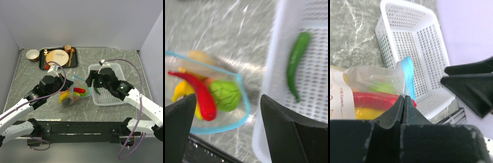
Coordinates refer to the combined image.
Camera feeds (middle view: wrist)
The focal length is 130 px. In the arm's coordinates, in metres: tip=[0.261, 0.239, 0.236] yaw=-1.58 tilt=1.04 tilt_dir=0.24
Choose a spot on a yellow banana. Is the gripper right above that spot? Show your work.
Yellow banana: pixel (183, 89)
Going straight down, the gripper lands at: (264, 96)
Gap right in the image ~ -0.160 m
Gap up in the image ~ 0.018 m
Image right, in the arm's axes = (cos(yaw), sin(yaw)) = (cos(-1.58), sin(-1.58)) = (-0.009, -1.000)
Image up, in the arm's axes = (-sin(yaw), cos(yaw)) = (1.000, -0.009)
Move = gap right * image right + gap up * image up = -0.160 * (-0.009, -1.000) + 0.018 * (1.000, -0.009) = (0.019, 0.160) m
Goal = tip + move = (0.261, 0.239) + (0.019, 0.160) = (0.280, 0.399) m
Distance to move = sqrt(0.019**2 + 0.160**2) = 0.161 m
Lined up (within 0.02 m)? 0.161 >= 0.02, so no
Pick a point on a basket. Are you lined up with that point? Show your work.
Basket: pixel (274, 64)
Going straight down, the gripper lands at: (264, 96)
Gap right in the image ~ 0.038 m
Gap up in the image ~ 0.061 m
Image right, in the arm's axes = (cos(yaw), sin(yaw)) = (cos(-1.58), sin(-1.58)) = (-0.009, -1.000)
Image up, in the arm's axes = (-sin(yaw), cos(yaw)) = (1.000, -0.009)
Move = gap right * image right + gap up * image up = 0.038 * (-0.009, -1.000) + 0.061 * (1.000, -0.009) = (0.061, -0.039) m
Goal = tip + move = (0.261, 0.239) + (0.061, -0.039) = (0.322, 0.200) m
Distance to move = sqrt(0.061**2 + (-0.039)**2) = 0.072 m
Lined up (within 0.02 m)? 0.072 >= 0.02, so no
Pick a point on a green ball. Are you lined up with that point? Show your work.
Green ball: pixel (225, 96)
Going straight down, the gripper lands at: (264, 96)
Gap right in the image ~ -0.049 m
Gap up in the image ~ 0.002 m
Image right, in the arm's axes = (cos(yaw), sin(yaw)) = (cos(-1.58), sin(-1.58)) = (-0.009, -1.000)
Image up, in the arm's axes = (-sin(yaw), cos(yaw)) = (1.000, -0.009)
Move = gap right * image right + gap up * image up = -0.049 * (-0.009, -1.000) + 0.002 * (1.000, -0.009) = (0.002, 0.049) m
Goal = tip + move = (0.261, 0.239) + (0.002, 0.049) = (0.263, 0.288) m
Distance to move = sqrt(0.002**2 + 0.049**2) = 0.049 m
Lined up (within 0.02 m)? 0.049 >= 0.02, so no
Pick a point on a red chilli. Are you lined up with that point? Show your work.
Red chilli: pixel (201, 94)
Going straight down, the gripper lands at: (264, 96)
Gap right in the image ~ -0.076 m
Gap up in the image ~ 0.004 m
Image right, in the arm's axes = (cos(yaw), sin(yaw)) = (cos(-1.58), sin(-1.58)) = (-0.009, -1.000)
Image up, in the arm's axes = (-sin(yaw), cos(yaw)) = (1.000, -0.009)
Move = gap right * image right + gap up * image up = -0.076 * (-0.009, -1.000) + 0.004 * (1.000, -0.009) = (0.005, 0.076) m
Goal = tip + move = (0.261, 0.239) + (0.005, 0.076) = (0.266, 0.315) m
Distance to move = sqrt(0.005**2 + 0.076**2) = 0.076 m
Lined up (within 0.02 m)? 0.076 >= 0.02, so no
